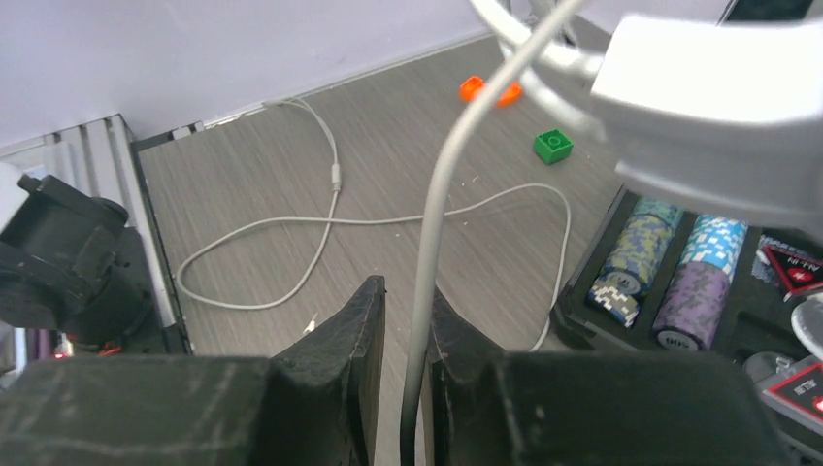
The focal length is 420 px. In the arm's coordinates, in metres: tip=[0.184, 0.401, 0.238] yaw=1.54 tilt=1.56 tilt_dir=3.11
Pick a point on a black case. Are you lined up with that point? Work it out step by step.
Black case: at (755, 320)
Going straight down, the gripper lands at: (399, 443)
Offset right in the image ~ 0.280 m
Offset up in the image ~ 0.075 m
Image right, in the arm's axes = (cos(yaw), sin(yaw)) = (cos(1.54), sin(1.54)) = (0.031, 1.000)
Image up, in the arm's axes = (-sin(yaw), cos(yaw)) = (-1.000, 0.031)
Move = offset right * image right + offset up * image up = 0.280 * (0.031, 1.000) + 0.075 * (-1.000, 0.031) = (-0.066, 0.282) m
Target = tip + move = (0.184, 0.401) + (-0.066, 0.282) = (0.118, 0.683) m
Length of the move = sqrt((-0.066)**2 + 0.282**2) = 0.290 m
Lined up (within 0.02 m)? 0.290 >= 0.02, so no
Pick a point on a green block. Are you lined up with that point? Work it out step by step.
Green block: at (552, 145)
Going straight down, the gripper lands at: (399, 443)
Offset right in the image ~ 0.176 m
Offset up in the image ~ 0.310 m
Image right, in the arm's axes = (cos(yaw), sin(yaw)) = (cos(1.54), sin(1.54)) = (0.031, 1.000)
Image up, in the arm's axes = (-sin(yaw), cos(yaw)) = (-1.000, 0.031)
Move = offset right * image right + offset up * image up = 0.176 * (0.031, 1.000) + 0.310 * (-1.000, 0.031) = (-0.305, 0.186) m
Target = tip + move = (0.184, 0.401) + (-0.305, 0.186) = (-0.121, 0.587) m
Length of the move = sqrt((-0.305)**2 + 0.186**2) = 0.357 m
Lined up (within 0.02 m)? 0.357 >= 0.02, so no
